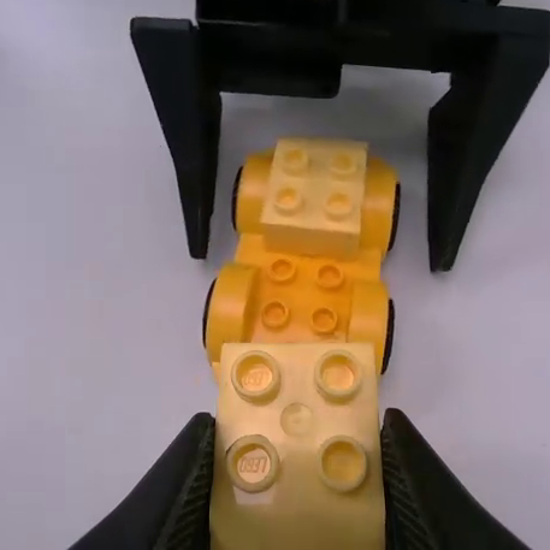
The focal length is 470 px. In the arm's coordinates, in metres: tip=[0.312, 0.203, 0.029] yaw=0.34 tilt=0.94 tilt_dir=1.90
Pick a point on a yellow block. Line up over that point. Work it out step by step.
Yellow block: at (297, 471)
Spot straight below the gripper: (301, 439)
Offset right in the picture ≈ 0.000 m
Offset up in the picture ≈ -0.007 m
Picture right, in the arm's axes = (cos(yaw), sin(yaw)) = (cos(0.34), sin(0.34)) = (0.943, 0.333)
Picture up, in the arm's axes = (-sin(yaw), cos(yaw)) = (-0.333, 0.943)
Move = offset right * picture right + offset up * picture up = 0.000 * (0.943, 0.333) + (-0.007) * (-0.333, 0.943) = (0.002, -0.007) m
Target = tip + move = (0.312, 0.203) + (0.002, -0.007) = (0.314, 0.196) m
Distance to move = sqrt(0.002^2 + (-0.007)^2) = 0.007 m
Lined up before the move (within 0.02 m)? 0.007 < 0.02, so yes
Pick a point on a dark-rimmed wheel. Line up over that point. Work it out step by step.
Dark-rimmed wheel: at (390, 306)
Spot straight below the gripper: (301, 439)
Offset right in the picture ≈ 0.030 m
Offset up in the picture ≈ 0.047 m
Picture right, in the arm's axes = (cos(yaw), sin(yaw)) = (cos(0.34), sin(0.34)) = (0.943, 0.333)
Picture up, in the arm's axes = (-sin(yaw), cos(yaw)) = (-0.333, 0.943)
Move = offset right * picture right + offset up * picture up = 0.030 * (0.943, 0.333) + 0.047 * (-0.333, 0.943) = (0.013, 0.054) m
Target = tip + move = (0.312, 0.203) + (0.013, 0.054) = (0.325, 0.257) m
Distance to move = sqrt(0.013^2 + 0.054^2) = 0.056 m
Lined up before the move (within 0.02 m)? 0.056 >= 0.02, so no
